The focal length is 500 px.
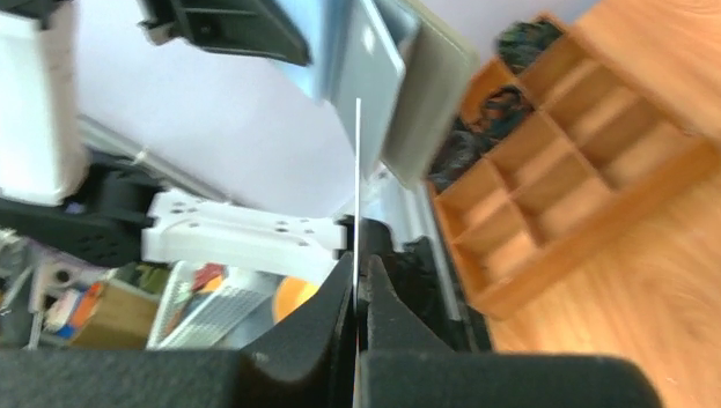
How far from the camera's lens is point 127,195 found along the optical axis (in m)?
0.489

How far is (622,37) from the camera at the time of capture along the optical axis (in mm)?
592

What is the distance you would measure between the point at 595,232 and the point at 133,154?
68.3cm

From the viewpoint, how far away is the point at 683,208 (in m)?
0.426

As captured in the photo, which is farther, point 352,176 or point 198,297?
point 198,297

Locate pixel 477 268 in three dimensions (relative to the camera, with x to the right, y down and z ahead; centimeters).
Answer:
(13.3, 7.3, 56.1)

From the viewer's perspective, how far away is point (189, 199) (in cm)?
51.4

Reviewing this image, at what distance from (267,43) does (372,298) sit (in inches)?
7.82

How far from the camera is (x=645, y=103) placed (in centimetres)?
46.9

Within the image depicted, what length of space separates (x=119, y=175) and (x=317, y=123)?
1.196 ft

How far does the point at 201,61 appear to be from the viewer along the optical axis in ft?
2.393

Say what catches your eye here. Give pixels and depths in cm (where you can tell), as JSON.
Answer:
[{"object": "card", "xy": [358, 156]}, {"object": "holder", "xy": [389, 98], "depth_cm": 20.1}]

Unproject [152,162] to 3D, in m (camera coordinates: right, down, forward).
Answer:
(-0.335, -0.068, 0.817)

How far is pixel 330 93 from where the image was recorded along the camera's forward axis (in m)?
0.267

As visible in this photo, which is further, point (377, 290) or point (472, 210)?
point (472, 210)

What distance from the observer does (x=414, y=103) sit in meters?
0.215

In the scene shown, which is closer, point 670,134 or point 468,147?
point 670,134

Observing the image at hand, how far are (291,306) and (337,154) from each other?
263 millimetres
